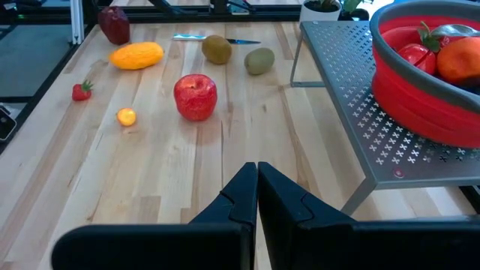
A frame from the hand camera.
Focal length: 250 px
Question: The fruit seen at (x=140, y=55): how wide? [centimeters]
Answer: I'd put it at 5.4 centimeters.

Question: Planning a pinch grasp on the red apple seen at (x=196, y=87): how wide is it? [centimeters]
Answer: Probably around 7.0 centimeters.

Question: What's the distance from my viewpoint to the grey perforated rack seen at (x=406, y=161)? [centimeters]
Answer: Roughly 23.1 centimeters.

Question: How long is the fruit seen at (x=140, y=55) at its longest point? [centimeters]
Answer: close to 11.0 centimeters

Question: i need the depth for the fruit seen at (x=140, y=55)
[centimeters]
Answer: The camera is 52.8 centimeters from the fruit seen at (x=140, y=55).

